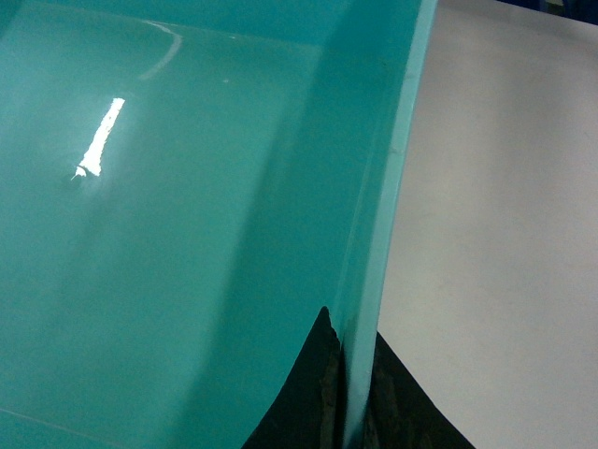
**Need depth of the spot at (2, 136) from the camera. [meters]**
0.201 m

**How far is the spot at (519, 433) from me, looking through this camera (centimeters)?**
22.7 cm

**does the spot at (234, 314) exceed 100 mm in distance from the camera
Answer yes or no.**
yes

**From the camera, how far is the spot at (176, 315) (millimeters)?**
171 mm

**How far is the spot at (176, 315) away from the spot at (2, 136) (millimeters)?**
141 mm

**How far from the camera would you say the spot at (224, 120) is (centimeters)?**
20.0 cm

